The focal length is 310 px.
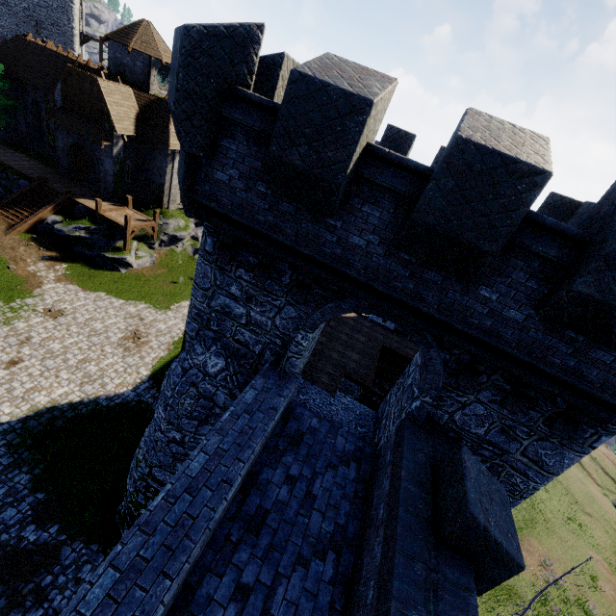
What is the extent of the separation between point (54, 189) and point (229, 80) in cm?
2932

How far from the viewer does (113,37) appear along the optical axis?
25.2 metres

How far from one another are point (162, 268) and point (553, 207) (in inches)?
1127

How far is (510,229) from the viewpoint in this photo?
4383 mm

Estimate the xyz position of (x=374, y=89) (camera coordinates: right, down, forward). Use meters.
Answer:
(1.00, -3.25, 4.59)

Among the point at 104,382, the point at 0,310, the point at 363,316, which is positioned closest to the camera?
the point at 363,316

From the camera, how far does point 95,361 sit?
61.0 ft

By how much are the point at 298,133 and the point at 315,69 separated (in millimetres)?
907

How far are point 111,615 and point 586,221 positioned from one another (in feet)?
27.9

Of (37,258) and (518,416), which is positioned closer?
(518,416)

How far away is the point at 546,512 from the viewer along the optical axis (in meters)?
28.3

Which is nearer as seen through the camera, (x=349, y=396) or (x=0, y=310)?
(x=349, y=396)

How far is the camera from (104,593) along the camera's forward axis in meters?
3.77

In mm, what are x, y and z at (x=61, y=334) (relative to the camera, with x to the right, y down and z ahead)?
(-15455, 1657, 19281)

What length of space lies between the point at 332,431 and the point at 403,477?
273 centimetres

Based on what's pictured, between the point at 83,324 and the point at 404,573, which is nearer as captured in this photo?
the point at 404,573

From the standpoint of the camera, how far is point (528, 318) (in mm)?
5238

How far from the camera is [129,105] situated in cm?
2606

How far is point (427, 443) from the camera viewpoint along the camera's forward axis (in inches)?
267

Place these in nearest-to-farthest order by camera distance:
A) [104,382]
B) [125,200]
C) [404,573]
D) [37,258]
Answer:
[404,573]
[104,382]
[37,258]
[125,200]

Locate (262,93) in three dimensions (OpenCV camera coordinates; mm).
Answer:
(-1094, -5125, 7371)

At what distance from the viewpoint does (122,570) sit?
3.99m

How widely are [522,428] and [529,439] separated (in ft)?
1.01
